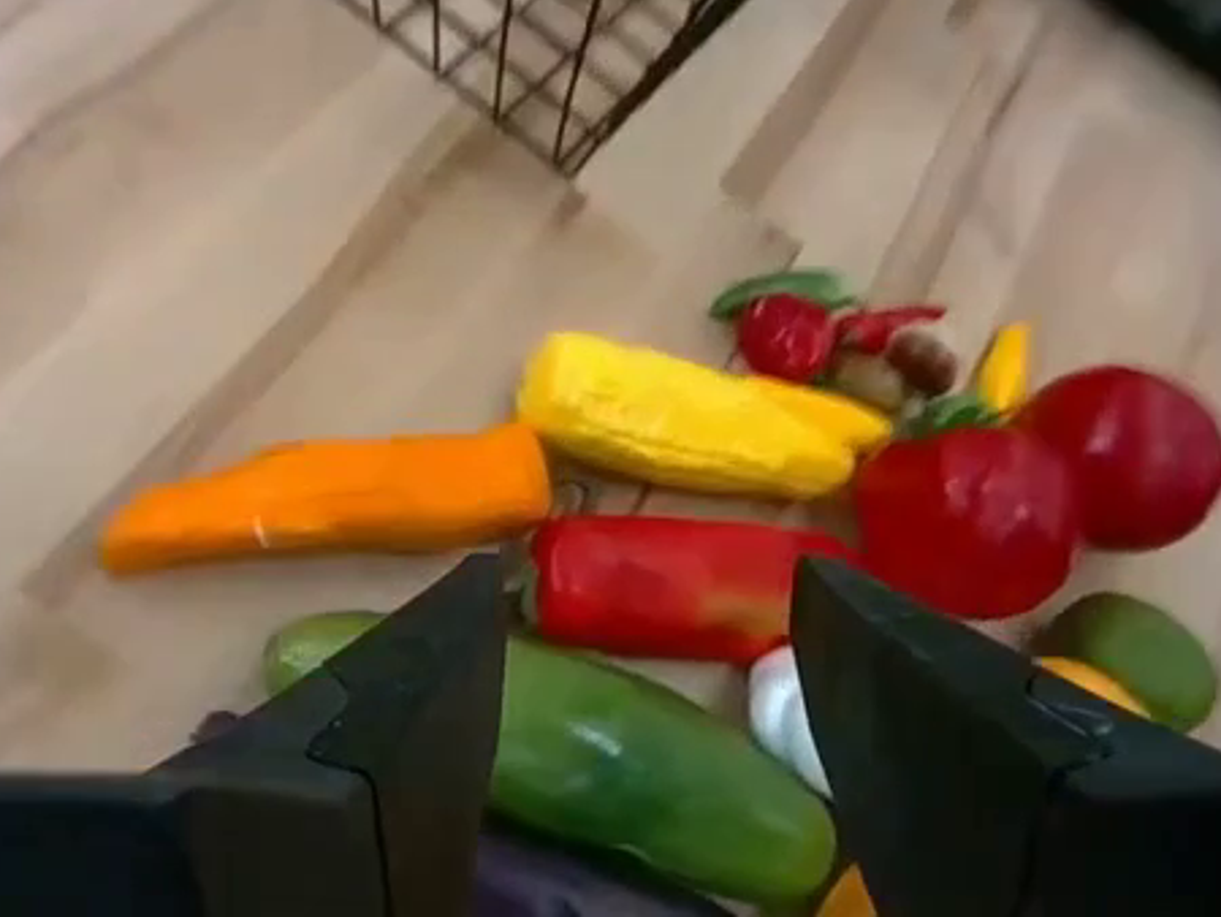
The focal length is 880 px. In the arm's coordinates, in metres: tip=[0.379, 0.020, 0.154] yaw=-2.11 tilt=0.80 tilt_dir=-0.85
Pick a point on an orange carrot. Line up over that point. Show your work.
Orange carrot: pixel (335, 495)
Spot straight below the gripper: (443, 714)
Offset right in the picture: about -0.038 m
Offset up in the picture: about 0.053 m
Picture right, in the arm's axes = (cos(yaw), sin(yaw)) = (cos(-2.11), sin(-2.11)) = (-0.513, -0.858)
Picture up, in the arm's axes = (-sin(yaw), cos(yaw)) = (0.858, -0.513)
Move = offset right * picture right + offset up * picture up = -0.038 * (-0.513, -0.858) + 0.053 * (0.858, -0.513) = (0.065, 0.005) m
Target = tip + move = (0.379, 0.020) + (0.065, 0.005) = (0.444, 0.025) m
Length of the move = sqrt(0.065^2 + 0.005^2) = 0.065 m
Already lined up (within 0.02 m)? 0.065 >= 0.02, so no
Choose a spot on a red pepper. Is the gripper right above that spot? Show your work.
Red pepper: pixel (687, 584)
Spot straight below the gripper: (443, 714)
Offset right in the picture: about 0.064 m
Offset up in the picture: about 0.036 m
Picture right, in the arm's axes = (cos(yaw), sin(yaw)) = (cos(-2.11), sin(-2.11)) = (-0.513, -0.858)
Picture up, in the arm's axes = (-sin(yaw), cos(yaw)) = (0.858, -0.513)
Move = offset right * picture right + offset up * picture up = 0.064 * (-0.513, -0.858) + 0.036 * (0.858, -0.513) = (-0.002, -0.073) m
Target = tip + move = (0.379, 0.020) + (-0.002, -0.073) = (0.377, -0.053) m
Length of the move = sqrt((-0.002)^2 + (-0.073)^2) = 0.073 m
Lined up (within 0.02 m)? 0.073 >= 0.02, so no
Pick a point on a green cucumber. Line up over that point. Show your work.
Green cucumber: pixel (630, 771)
Spot straight below the gripper: (443, 714)
Offset right in the picture: about 0.043 m
Offset up in the picture: about -0.017 m
Picture right, in the arm's axes = (cos(yaw), sin(yaw)) = (cos(-2.11), sin(-2.11)) = (-0.513, -0.858)
Picture up, in the arm's axes = (-sin(yaw), cos(yaw)) = (0.858, -0.513)
Move = offset right * picture right + offset up * picture up = 0.043 * (-0.513, -0.858) + (-0.017) * (0.858, -0.513) = (-0.037, -0.028) m
Target = tip + move = (0.379, 0.020) + (-0.037, -0.028) = (0.342, -0.008) m
Length of the move = sqrt((-0.037)^2 + (-0.028)^2) = 0.046 m
Already lined up (within 0.02 m)? 0.046 >= 0.02, so no
